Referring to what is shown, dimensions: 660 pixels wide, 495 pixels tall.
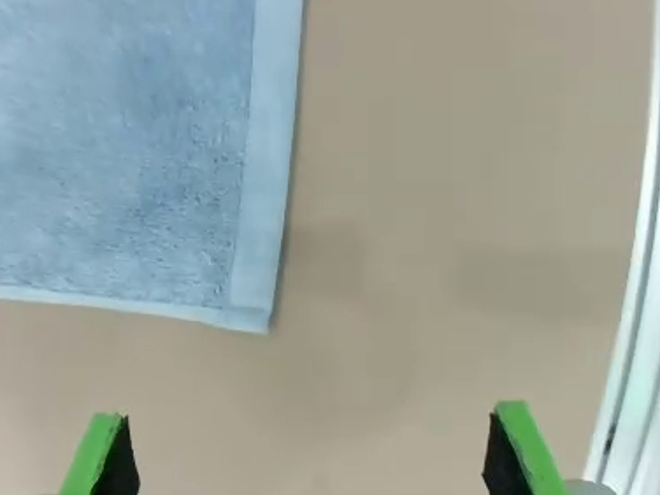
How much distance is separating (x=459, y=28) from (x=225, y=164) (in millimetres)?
106

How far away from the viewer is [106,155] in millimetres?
250

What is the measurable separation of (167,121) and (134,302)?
79 mm

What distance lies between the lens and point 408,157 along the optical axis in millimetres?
247

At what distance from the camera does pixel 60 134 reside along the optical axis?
24.8 cm

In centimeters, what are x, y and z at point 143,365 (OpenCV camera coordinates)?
(-8.3, 5.3, 27.2)

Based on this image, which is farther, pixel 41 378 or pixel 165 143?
pixel 41 378

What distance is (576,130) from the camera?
24.3 cm

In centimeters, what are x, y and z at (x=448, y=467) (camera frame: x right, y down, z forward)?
(5.5, 10.2, 28.0)

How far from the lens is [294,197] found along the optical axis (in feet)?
0.83

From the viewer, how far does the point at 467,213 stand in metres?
0.25

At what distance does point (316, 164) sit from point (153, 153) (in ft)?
0.22

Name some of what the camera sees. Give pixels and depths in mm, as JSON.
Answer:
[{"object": "towel", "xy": [13, 44], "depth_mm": 239}]

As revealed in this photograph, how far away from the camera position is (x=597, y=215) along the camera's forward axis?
0.821 ft

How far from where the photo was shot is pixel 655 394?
42.2 cm

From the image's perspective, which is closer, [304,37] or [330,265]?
[304,37]

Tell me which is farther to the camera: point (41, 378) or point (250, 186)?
point (41, 378)

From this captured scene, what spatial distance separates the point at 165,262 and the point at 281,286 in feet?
0.16
